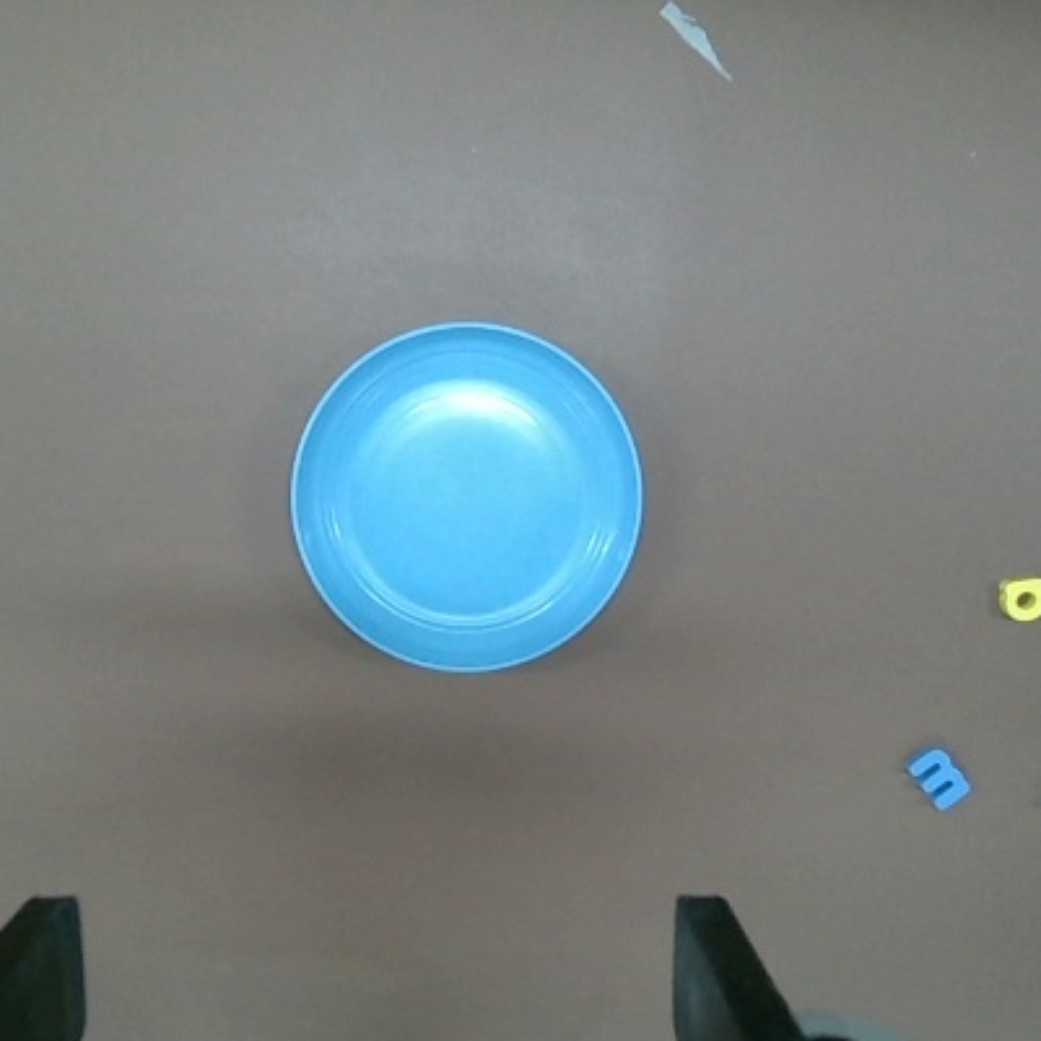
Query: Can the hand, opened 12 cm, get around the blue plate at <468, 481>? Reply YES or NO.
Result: NO
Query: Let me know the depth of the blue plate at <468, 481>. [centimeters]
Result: Close to 57.9 cm.
